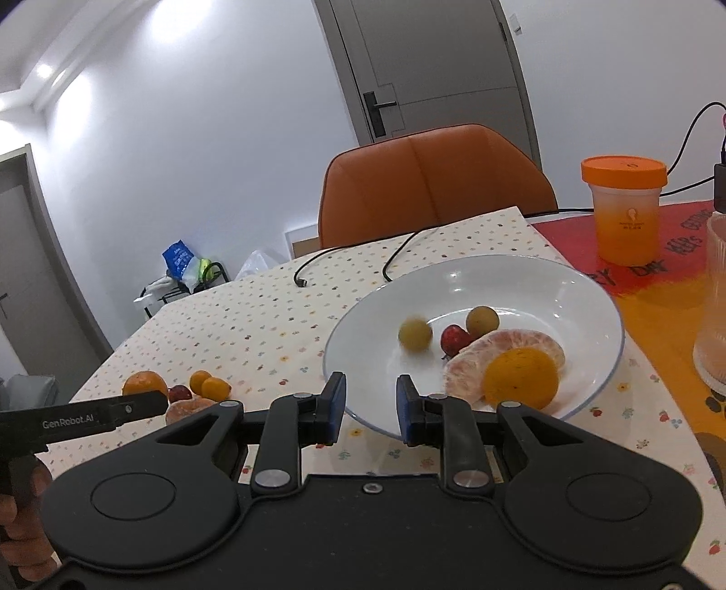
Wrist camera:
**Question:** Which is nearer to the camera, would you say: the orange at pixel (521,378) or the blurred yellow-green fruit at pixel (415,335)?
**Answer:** the orange

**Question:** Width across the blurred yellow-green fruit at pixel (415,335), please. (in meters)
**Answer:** 0.026 m

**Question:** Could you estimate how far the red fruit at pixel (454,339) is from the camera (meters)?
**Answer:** 0.231 m

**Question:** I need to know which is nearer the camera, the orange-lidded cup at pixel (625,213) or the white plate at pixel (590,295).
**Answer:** the white plate

